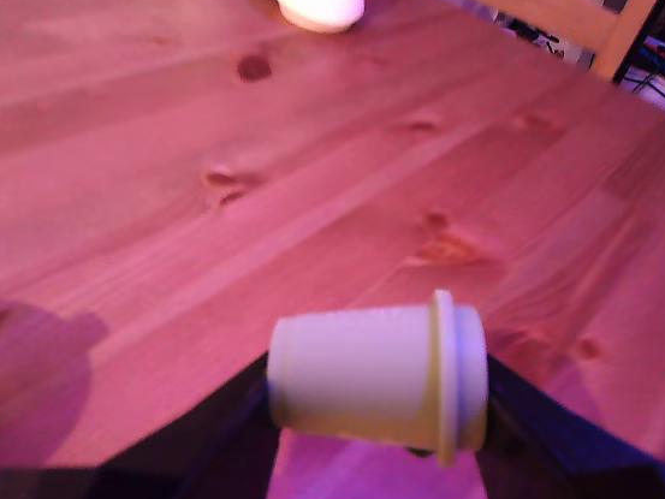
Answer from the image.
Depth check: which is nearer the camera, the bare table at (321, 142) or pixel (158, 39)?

The bare table at (321, 142)

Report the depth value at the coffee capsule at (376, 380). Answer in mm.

104 millimeters

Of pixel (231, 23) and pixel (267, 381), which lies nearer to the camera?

Pixel (267, 381)

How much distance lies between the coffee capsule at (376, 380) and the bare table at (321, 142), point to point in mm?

273 millimeters

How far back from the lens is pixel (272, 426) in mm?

116 millimeters

